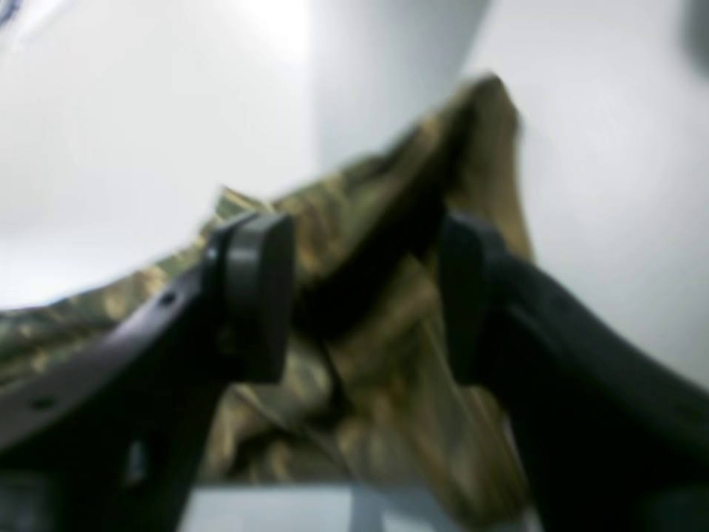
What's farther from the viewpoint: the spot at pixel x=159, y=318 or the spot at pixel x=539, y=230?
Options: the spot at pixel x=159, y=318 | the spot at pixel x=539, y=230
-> the spot at pixel x=539, y=230
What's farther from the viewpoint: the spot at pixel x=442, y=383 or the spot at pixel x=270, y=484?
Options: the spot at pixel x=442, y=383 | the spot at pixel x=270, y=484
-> the spot at pixel x=270, y=484
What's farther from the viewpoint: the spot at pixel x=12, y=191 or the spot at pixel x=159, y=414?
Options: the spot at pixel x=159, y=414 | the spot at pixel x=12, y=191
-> the spot at pixel x=12, y=191
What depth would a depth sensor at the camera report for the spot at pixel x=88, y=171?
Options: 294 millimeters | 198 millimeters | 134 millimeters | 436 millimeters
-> 436 millimeters
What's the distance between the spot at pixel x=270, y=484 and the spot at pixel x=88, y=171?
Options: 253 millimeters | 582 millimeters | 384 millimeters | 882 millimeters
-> 384 millimeters
